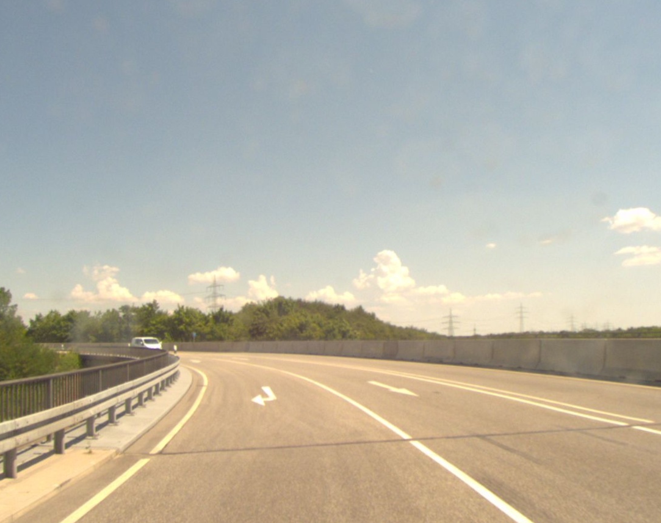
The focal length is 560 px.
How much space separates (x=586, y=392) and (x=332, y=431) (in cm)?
766

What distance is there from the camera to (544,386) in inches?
617

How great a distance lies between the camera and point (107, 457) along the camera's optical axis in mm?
7526

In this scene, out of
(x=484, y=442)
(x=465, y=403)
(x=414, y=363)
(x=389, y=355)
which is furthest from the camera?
(x=389, y=355)

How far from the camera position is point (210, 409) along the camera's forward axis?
13191 mm

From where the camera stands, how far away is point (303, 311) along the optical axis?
68825 mm

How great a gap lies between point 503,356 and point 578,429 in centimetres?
1404

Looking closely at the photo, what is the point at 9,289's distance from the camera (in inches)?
2518

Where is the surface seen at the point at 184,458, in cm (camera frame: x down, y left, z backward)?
(289, 216, -784)

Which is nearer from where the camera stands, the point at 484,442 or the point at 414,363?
the point at 484,442

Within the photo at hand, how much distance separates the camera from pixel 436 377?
19.8m

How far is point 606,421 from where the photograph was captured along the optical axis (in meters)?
9.61

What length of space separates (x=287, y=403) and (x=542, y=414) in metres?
6.31

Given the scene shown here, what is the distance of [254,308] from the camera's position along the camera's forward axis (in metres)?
74.0

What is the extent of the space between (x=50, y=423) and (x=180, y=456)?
200 centimetres

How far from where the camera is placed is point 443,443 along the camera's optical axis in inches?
324

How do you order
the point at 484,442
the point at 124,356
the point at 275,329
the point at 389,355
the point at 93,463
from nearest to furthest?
the point at 93,463 → the point at 484,442 → the point at 389,355 → the point at 124,356 → the point at 275,329

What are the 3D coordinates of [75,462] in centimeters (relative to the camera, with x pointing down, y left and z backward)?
(273, 347, -718)

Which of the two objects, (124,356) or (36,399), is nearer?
(36,399)

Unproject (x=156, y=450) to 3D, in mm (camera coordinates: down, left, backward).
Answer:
(3011, 2798, -8513)

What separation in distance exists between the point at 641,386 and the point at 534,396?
11.8 ft

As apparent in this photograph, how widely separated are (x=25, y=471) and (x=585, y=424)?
8.74 meters

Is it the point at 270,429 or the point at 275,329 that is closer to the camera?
the point at 270,429
